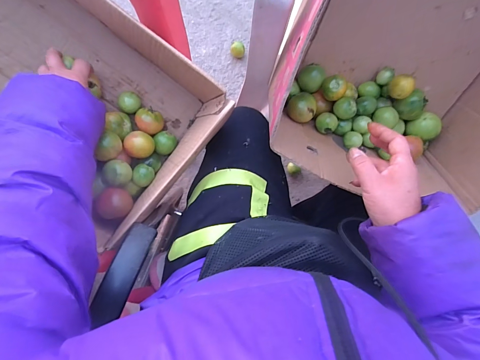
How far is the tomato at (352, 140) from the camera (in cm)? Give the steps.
Edges: (343, 140), (362, 140)
Physical size ≈ 3.5 cm
Apparent size = 362 - 343 = 19 px
Focal length ≈ 290 px
Distance from the camera = focal length × physical size / apparent size = 290 × 3.5 / 19 = 53.4 cm
